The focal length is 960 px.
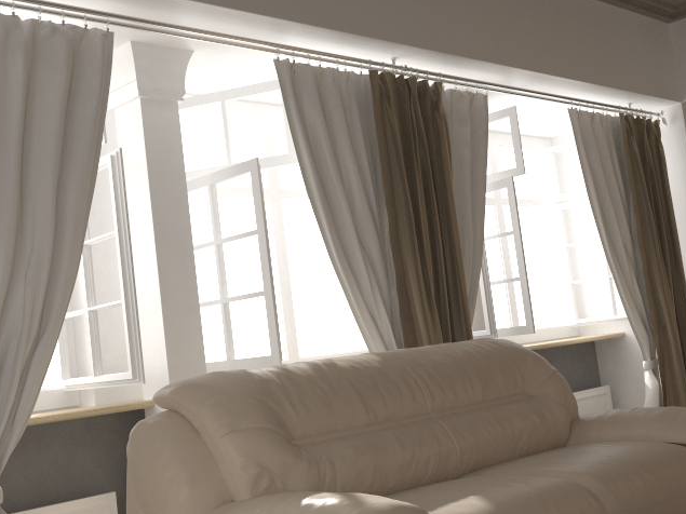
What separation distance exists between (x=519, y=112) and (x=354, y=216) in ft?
7.61

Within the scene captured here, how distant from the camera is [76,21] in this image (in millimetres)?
3662

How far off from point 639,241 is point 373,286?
249cm

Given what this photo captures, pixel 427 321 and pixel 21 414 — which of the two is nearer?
pixel 21 414

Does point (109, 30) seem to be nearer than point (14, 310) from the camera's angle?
No

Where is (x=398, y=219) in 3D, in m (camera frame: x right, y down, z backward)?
(0.25, -0.17, -4.47)

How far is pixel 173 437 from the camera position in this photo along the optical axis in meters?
2.78

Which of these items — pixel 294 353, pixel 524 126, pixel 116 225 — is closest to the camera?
pixel 116 225

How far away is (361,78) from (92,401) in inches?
76.1

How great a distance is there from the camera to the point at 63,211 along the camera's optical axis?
332 cm

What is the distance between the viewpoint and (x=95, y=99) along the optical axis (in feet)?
11.3

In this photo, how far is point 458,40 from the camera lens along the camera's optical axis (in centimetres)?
486

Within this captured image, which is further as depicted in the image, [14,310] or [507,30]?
[507,30]

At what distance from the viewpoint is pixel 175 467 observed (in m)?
2.69

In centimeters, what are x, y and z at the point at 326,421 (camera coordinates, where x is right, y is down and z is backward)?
(-5, 51, -298)

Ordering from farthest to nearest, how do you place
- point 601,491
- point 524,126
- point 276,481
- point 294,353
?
point 524,126 > point 294,353 > point 601,491 > point 276,481

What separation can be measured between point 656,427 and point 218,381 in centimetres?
166

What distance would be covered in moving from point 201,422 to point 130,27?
1642mm

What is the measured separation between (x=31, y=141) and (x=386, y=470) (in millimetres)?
1638

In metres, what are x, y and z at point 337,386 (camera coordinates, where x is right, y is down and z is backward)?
(-0.02, 0.42, -3.10)

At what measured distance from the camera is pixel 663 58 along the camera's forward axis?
655cm

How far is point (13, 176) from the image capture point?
314cm

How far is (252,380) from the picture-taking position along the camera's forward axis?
116 inches
